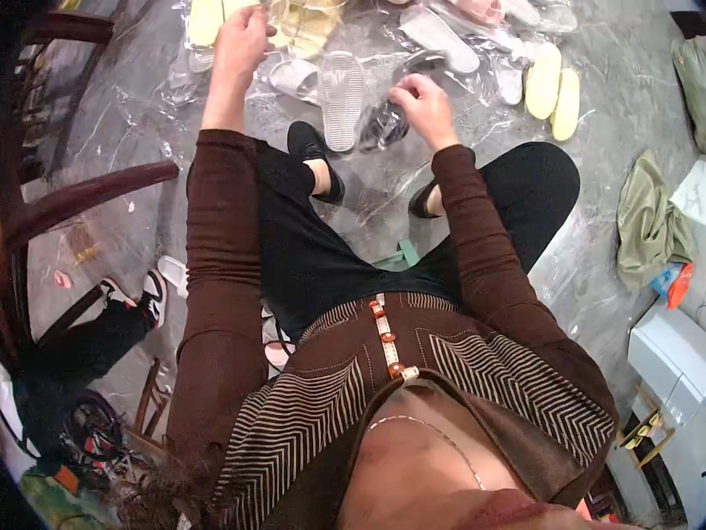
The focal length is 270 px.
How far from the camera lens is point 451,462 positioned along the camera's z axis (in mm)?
132

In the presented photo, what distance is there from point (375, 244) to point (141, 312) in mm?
1019

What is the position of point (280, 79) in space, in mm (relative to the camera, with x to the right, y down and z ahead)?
(-209, -507, 602)

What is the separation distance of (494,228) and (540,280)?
1.928 feet

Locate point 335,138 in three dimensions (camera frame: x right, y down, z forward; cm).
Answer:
(-5.0, -33.7, 66.8)

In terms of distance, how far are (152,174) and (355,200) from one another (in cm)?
57.6

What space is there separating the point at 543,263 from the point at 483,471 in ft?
2.654

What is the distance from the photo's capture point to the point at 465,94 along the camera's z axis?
619mm

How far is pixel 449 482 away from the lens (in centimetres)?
12.0

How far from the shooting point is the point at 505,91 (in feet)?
1.939

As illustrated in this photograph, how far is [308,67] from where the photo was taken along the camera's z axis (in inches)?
22.04

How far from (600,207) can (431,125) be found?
39.04 inches

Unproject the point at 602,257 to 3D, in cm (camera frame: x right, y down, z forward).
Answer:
(111.5, -4.1, 83.2)

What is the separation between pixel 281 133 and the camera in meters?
0.703

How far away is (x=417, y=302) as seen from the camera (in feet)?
1.272

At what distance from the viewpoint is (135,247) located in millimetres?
879

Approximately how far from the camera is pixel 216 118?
0.216 metres
